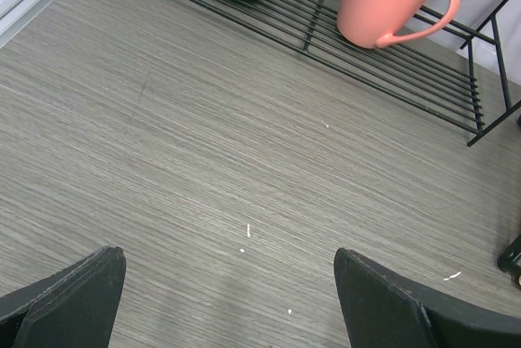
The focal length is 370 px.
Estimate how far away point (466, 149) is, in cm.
39.0
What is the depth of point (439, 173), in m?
0.363
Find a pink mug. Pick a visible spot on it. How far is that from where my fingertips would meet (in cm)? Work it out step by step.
Where the fingertips would meet: at (228, 258), depth ≈ 14.9 cm
Pink mug: at (373, 12), depth ≈ 35.7 cm
Ahead = object depth − fingertip depth = 35.7 − 14.9 = 20.8 cm
Right of the fingertips ≈ 13.8 cm
Down from the fingertips ≈ -21.6 cm
Distance = √(ahead² + right² + down²) = √(20.8² + 13.8² + (-21.6)²) = 33.0 cm
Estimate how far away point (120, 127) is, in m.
0.290
